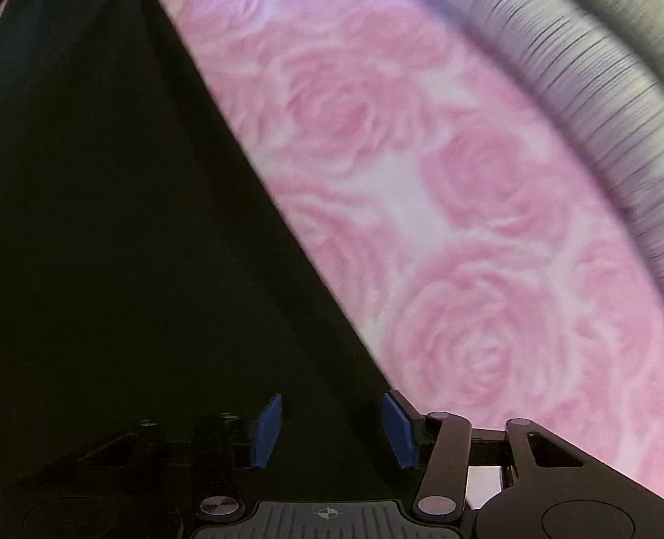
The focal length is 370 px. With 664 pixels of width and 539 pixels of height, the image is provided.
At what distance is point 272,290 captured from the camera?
0.608ft

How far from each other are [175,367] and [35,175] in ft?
0.513

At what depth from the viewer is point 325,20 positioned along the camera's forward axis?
285 millimetres

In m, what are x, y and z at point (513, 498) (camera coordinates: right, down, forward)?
(0.033, 0.040, 0.050)

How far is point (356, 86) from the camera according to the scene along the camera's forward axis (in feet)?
0.835

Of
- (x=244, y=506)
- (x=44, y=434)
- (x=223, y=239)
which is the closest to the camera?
(x=244, y=506)

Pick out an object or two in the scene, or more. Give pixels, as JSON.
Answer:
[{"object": "pink bedspread", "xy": [477, 214]}]

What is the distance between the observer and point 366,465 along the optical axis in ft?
0.472

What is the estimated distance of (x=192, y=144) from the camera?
207 mm

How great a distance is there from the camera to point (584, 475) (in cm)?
5.2

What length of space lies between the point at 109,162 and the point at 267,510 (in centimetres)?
21.7

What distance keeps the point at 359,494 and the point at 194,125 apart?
0.752 feet

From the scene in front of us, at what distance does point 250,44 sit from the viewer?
253 mm

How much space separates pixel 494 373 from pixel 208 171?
20.4 centimetres

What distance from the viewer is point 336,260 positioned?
19.8cm

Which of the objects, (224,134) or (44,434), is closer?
(44,434)

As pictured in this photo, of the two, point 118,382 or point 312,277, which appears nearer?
point 118,382

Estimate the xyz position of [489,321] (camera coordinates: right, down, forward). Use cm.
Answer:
(9.4, 2.9, 20.3)
